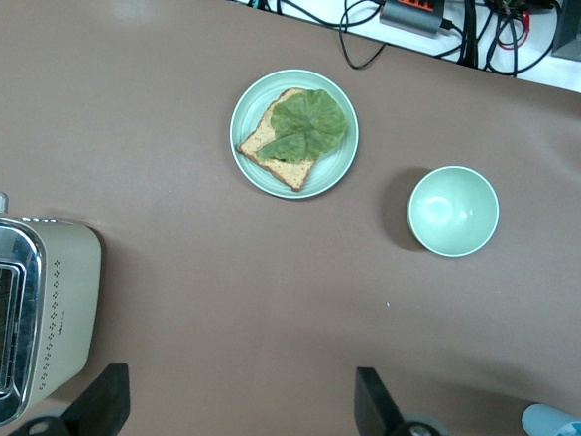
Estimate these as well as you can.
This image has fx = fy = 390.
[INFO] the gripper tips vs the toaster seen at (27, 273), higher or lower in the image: lower
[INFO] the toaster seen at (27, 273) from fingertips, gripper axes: left by 10.7 inches; up by 0.0 inches; forward by 11.2 inches
